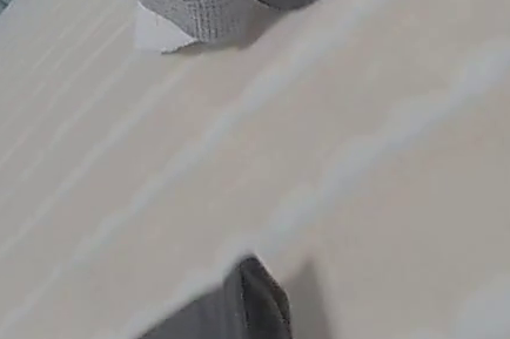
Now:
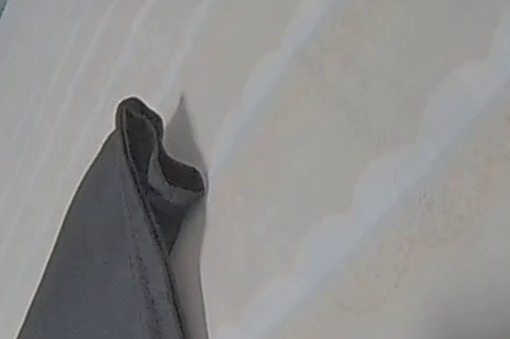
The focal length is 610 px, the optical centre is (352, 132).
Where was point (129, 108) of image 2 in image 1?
[244, 270]
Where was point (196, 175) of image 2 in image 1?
out of view
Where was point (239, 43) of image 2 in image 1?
[441, 228]
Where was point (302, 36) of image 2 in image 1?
out of view
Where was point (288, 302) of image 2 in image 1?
out of view
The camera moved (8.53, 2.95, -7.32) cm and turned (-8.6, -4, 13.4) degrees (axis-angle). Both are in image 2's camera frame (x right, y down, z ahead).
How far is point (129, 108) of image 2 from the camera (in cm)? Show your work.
In image 1: (244, 270)
Lens distortion: too large to triangulate
Depth by eye ≈ 25.9 cm
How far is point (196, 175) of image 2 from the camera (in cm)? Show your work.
In image 1: out of view, so can't triangulate
Depth by eye ≈ 24.0 cm
